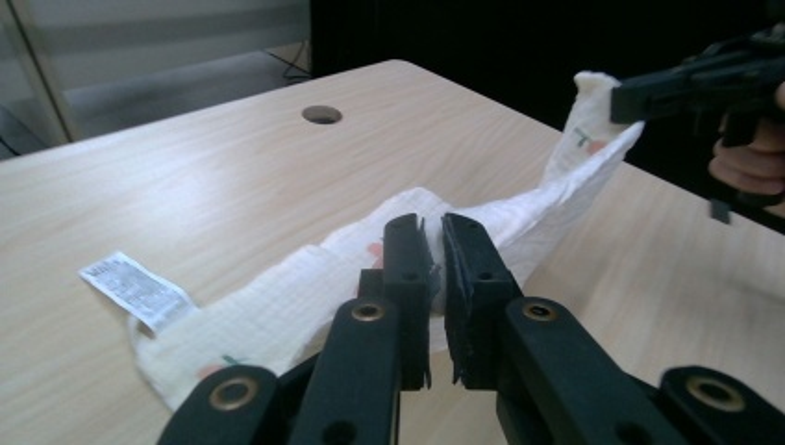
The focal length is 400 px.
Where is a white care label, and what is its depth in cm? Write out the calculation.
Position in the image: (156, 301)
Endpoints: (124, 307), (150, 273)
Apparent size = √((150 − 124)² + (307 − 273)²) = 43 px
Actual size ≈ 2.8 cm
Distance from the camera = focal length × actual size ÷ apparent size = 400 × 2.8 ÷ 43 = 26.0 cm
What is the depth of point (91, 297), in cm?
26.7
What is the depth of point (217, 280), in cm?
29.2
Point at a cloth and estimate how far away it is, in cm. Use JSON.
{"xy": [263, 329], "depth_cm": 26.9}
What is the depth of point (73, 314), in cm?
25.6
